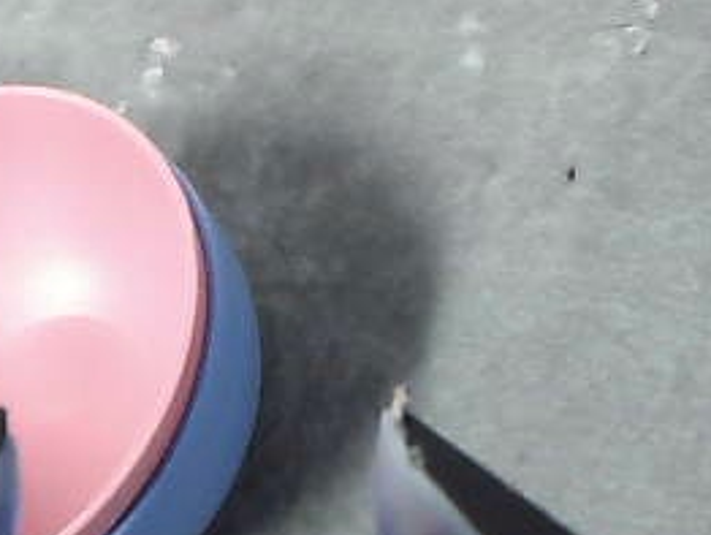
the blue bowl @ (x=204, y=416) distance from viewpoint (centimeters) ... 30.9
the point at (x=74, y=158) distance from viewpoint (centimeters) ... 36.0
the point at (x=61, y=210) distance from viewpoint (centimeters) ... 37.9
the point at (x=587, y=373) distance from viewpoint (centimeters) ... 33.8
